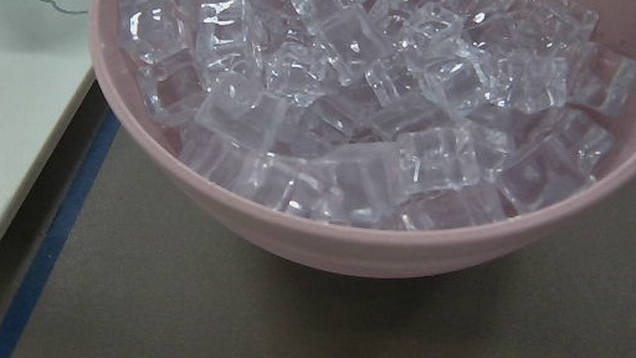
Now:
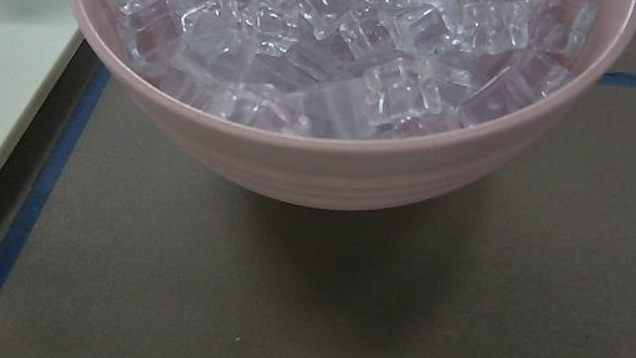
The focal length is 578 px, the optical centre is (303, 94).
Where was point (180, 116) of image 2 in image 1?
[210, 196]
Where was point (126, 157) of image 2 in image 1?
[143, 201]
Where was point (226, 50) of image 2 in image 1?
[252, 107]
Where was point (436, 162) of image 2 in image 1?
[479, 249]
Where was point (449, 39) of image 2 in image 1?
[481, 91]
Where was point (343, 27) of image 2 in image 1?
[369, 74]
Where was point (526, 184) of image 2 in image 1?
[556, 237]
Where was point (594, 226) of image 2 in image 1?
[627, 284]
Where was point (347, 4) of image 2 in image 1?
[374, 52]
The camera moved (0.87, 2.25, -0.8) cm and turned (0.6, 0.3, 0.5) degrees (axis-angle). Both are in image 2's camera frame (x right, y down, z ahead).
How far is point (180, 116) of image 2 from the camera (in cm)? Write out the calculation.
In image 1: (210, 196)
Lens distortion: small
With the camera's turn undone = (210, 196) rotated by (-0.6, -0.3, -0.5) degrees = (208, 203)
Disparity in y = 203 - 116 = 87 px
Pixels from centre = 203 - 94 = 109 px
Depth = (focal length × move down - pixels from centre × move ahead) / disparity = (578 × 2.25 - 109 × (-0.8)) / 87 = (1300.5 - (-87.2)) / 87 = 1387.7 / 87 = 16.0 cm
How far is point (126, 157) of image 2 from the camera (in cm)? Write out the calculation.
In image 1: (143, 201)
Lens distortion: small
With the camera's turn undone = (143, 201) rotated by (-0.6, -0.3, -0.5) degrees = (140, 209)
Disparity in y = 209 - 157 = 52 px
Pixels from centre = 209 - 94 = 115 px
Depth = (focal length × move down - pixels from centre × move ahead) / disparity = (578 × 2.25 - 115 × (-0.8)) / 52 = (1300.5 - (-92)) / 52 = 1392.5 / 52 = 26.8 cm
